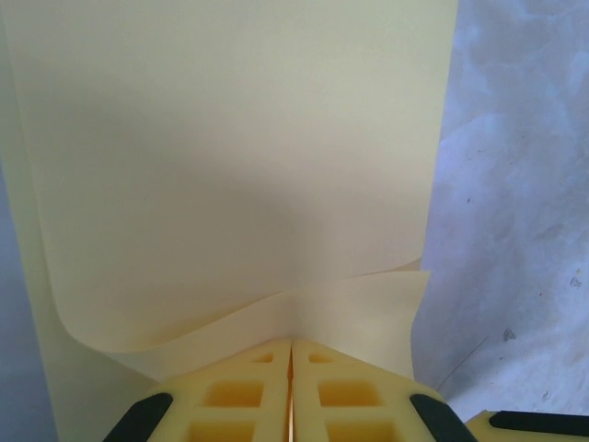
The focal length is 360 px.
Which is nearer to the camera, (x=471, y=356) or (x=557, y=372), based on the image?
(x=471, y=356)

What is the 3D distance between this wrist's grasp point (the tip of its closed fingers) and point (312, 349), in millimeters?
13

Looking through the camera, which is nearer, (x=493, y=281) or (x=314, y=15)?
(x=314, y=15)

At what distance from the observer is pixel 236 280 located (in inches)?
3.16

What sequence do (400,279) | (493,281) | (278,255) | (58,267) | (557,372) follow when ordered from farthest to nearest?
(557,372) → (493,281) → (400,279) → (278,255) → (58,267)

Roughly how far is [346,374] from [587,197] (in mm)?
154

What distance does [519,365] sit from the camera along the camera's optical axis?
6.75 inches

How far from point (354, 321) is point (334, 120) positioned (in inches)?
2.23

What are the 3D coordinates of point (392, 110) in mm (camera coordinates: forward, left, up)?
(90, -26, 28)

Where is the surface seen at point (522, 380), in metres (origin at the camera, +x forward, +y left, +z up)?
(0.178, -0.116, -0.078)

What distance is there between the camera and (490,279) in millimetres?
136

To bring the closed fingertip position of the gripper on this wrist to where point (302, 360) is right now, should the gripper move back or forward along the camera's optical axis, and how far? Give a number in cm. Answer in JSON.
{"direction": "back", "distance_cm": 1.7}

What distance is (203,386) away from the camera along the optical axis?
0.220 feet

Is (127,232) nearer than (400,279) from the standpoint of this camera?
Yes

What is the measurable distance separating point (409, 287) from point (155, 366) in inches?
2.98

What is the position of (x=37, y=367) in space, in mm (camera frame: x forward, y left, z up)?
(65, 46, -26)

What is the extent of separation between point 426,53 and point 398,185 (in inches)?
1.32

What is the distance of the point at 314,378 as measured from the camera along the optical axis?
0.069m

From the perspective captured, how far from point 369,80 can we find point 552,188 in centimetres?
10.4

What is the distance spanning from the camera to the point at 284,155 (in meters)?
0.078

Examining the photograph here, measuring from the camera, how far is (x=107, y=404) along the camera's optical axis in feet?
0.241

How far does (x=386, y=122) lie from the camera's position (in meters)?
0.090

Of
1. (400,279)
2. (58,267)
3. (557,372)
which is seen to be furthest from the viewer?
(557,372)

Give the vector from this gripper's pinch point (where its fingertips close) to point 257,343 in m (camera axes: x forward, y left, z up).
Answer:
(-0.006, 0.008, 0.005)

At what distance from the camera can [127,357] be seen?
73 millimetres

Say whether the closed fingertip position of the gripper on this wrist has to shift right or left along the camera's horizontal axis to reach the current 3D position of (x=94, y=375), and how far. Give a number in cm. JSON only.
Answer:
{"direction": "left", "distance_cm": 3.9}

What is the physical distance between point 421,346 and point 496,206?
0.055 meters
